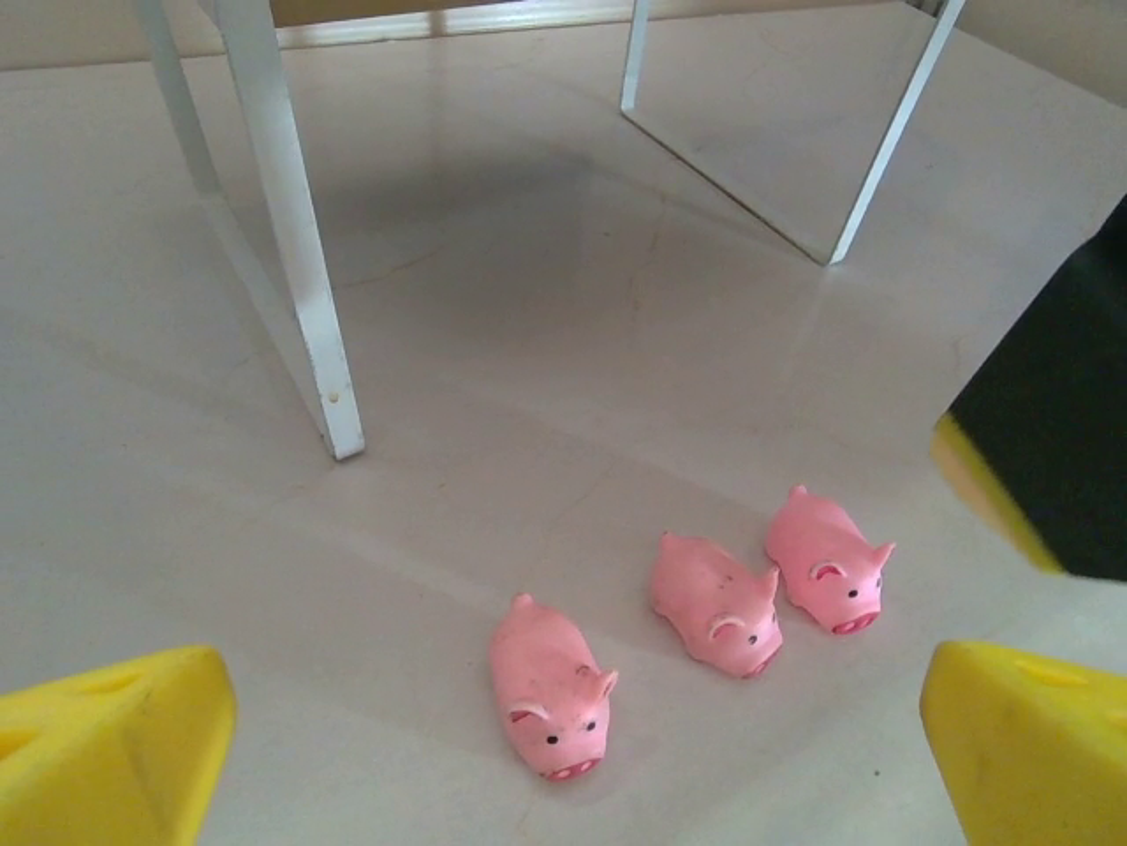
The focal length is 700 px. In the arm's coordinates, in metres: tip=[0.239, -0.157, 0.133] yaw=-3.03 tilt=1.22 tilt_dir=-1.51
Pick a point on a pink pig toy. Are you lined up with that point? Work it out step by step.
Pink pig toy: at (550, 682)
Spot straight below the gripper: below the picture
Offset right in the picture ≈ 0.004 m
Offset up in the picture ≈ 0.041 m
Picture right, in the arm's axes = (cos(yaw), sin(yaw)) = (cos(-3.03), sin(-3.03)) = (-0.994, -0.111)
Picture up, in the arm's axes = (-sin(yaw), cos(yaw)) = (0.111, -0.994)
Move = offset right × picture right + offset up × picture up = 0.004 × (-0.994, -0.111) + 0.041 × (0.111, -0.994) = (0.001, -0.041) m
New position = tip + move = (0.239, -0.157) + (0.001, -0.041) = (0.240, -0.198) m
Distance to move = √(0.001² + (-0.041)²) = 0.041 m
Lined up (within 0.02 m)? 0.041 ≥ 0.02, so no
